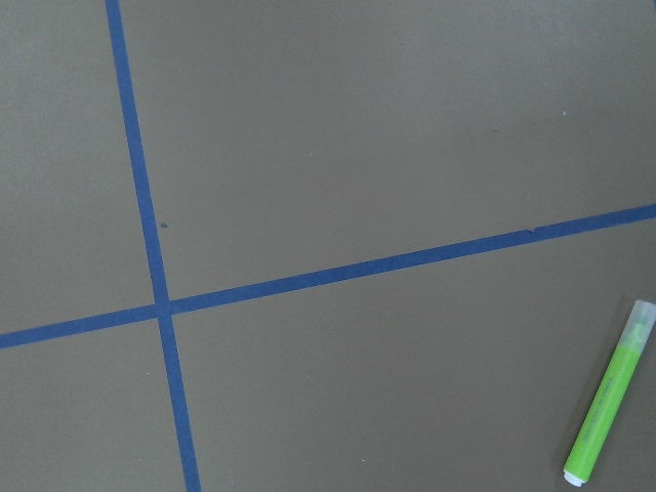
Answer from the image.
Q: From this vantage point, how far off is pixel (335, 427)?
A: 33.6 centimeters
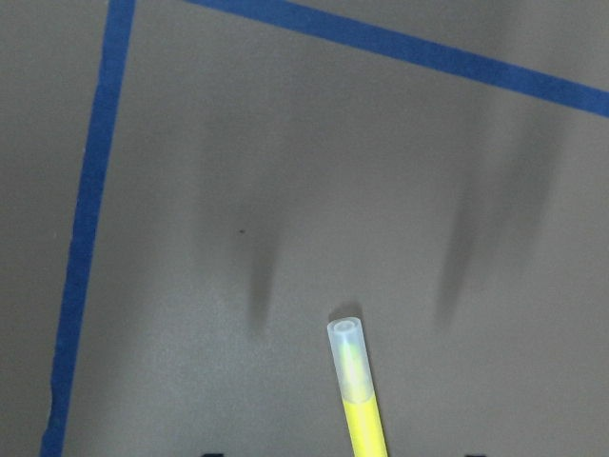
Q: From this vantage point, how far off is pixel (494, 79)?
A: 18.3 centimeters
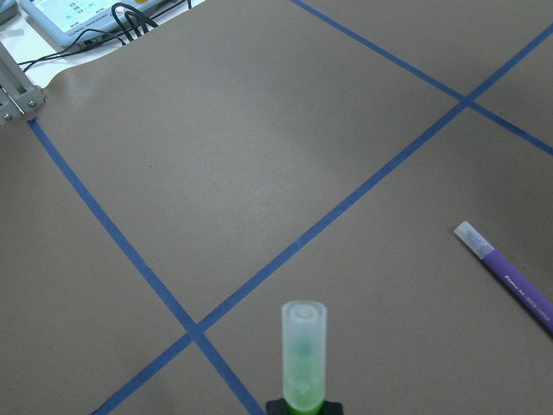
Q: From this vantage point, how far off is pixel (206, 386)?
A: 33.0 centimeters
